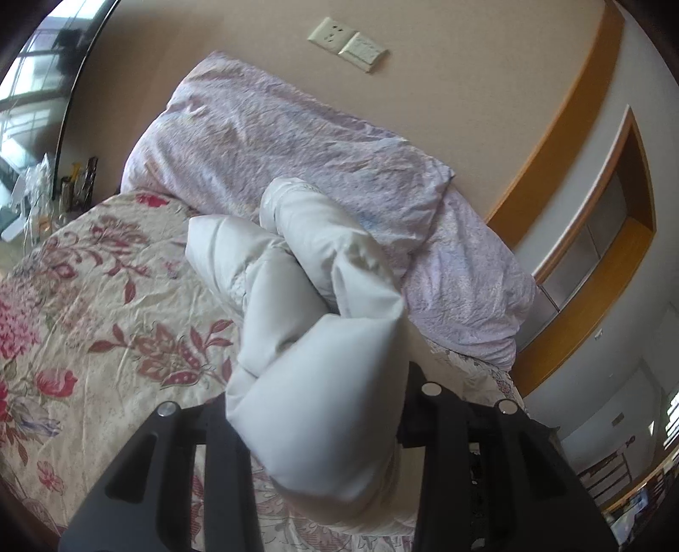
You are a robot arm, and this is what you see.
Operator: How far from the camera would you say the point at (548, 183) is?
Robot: 59.9 cm
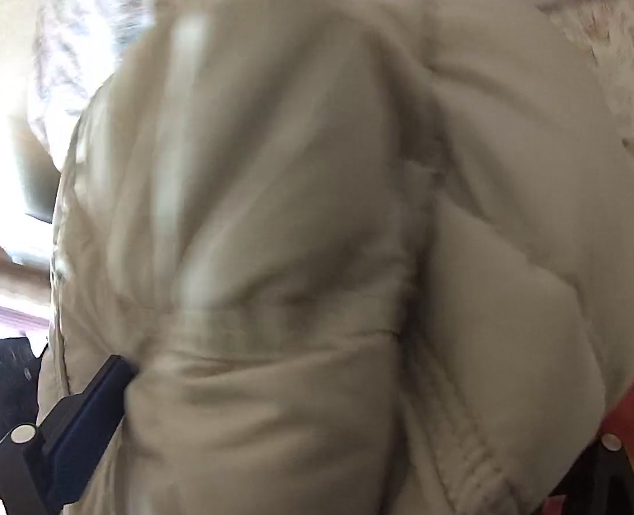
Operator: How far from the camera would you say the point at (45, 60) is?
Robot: 27.9 cm
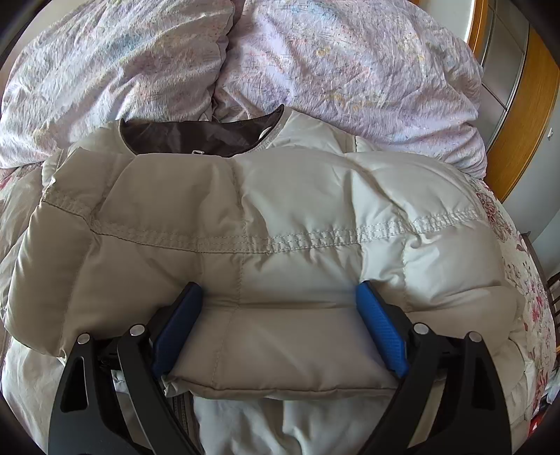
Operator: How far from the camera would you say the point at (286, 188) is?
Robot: 12.7 cm
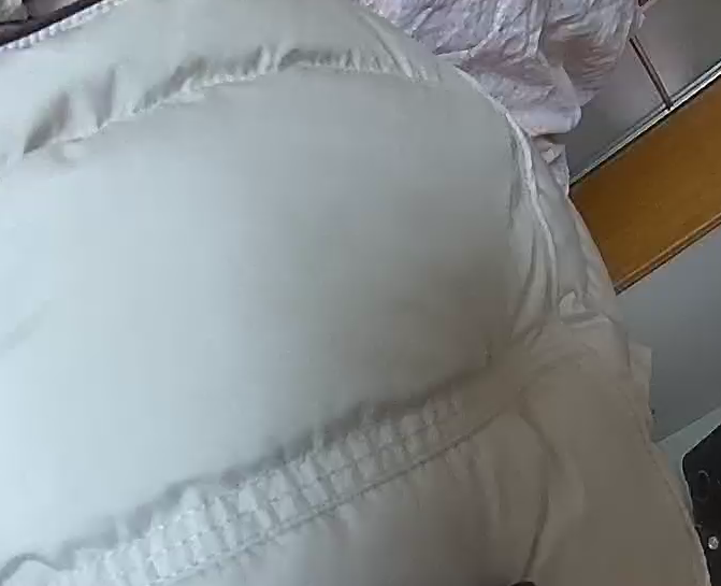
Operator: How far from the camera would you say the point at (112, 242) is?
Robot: 11.3 cm
